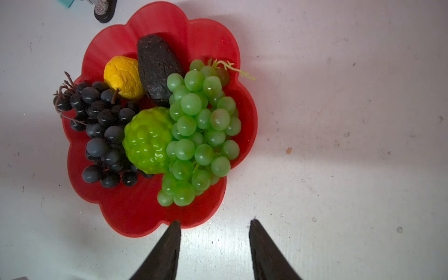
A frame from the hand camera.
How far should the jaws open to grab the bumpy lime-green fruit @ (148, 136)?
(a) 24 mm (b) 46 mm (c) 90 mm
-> (b)
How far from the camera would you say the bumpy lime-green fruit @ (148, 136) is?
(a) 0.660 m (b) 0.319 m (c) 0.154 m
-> (c)
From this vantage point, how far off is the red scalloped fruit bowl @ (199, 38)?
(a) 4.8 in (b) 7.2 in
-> (b)
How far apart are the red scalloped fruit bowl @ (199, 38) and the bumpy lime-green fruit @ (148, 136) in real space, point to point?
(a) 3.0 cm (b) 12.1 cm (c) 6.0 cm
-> (b)
